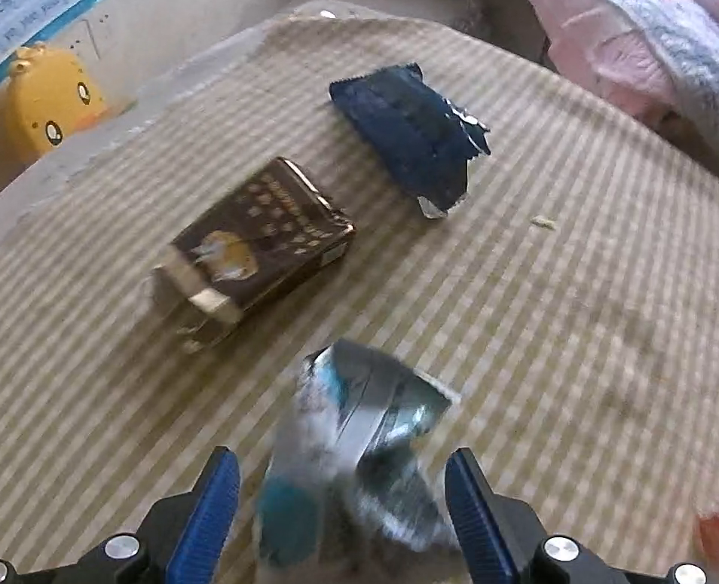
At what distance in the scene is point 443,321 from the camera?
194 millimetres

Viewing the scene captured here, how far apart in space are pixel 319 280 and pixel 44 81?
0.536 meters

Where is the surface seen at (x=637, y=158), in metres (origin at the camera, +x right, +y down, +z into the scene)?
(0.198, -0.100, 0.280)

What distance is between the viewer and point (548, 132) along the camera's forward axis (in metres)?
0.280

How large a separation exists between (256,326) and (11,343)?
0.124 meters

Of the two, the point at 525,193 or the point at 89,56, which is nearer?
the point at 525,193

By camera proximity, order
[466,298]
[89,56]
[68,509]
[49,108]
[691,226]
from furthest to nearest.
[89,56] → [49,108] → [691,226] → [466,298] → [68,509]

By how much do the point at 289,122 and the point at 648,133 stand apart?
0.880 feet

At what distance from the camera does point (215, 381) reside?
0.173 metres

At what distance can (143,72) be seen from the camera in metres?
0.773

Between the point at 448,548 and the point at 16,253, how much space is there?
25.2 centimetres

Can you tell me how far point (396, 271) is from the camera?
0.207 meters

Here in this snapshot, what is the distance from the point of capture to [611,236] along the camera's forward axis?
0.758 feet

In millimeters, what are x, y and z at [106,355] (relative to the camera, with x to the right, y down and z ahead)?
(-108, 25, 176)

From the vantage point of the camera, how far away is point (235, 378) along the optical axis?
0.571 ft

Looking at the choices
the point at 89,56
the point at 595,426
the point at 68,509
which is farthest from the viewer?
the point at 89,56

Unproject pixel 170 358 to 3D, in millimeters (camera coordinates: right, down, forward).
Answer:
(-77, 26, 177)

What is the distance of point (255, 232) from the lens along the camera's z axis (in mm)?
184

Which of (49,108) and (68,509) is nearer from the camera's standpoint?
(68,509)

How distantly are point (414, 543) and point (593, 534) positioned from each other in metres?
0.083

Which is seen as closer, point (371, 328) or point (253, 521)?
point (253, 521)

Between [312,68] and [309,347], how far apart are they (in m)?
0.216

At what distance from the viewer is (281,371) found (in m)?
0.177
